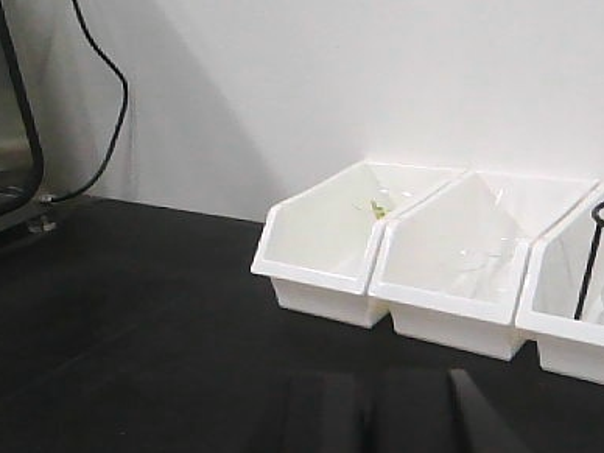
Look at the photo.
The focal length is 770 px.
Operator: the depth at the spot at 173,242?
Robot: 115.0 cm.
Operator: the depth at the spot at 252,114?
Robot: 110.2 cm.
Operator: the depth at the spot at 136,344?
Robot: 86.1 cm.
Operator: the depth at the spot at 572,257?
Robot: 70.5 cm.
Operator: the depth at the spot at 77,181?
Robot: 143.1 cm.
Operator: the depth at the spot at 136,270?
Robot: 106.8 cm.
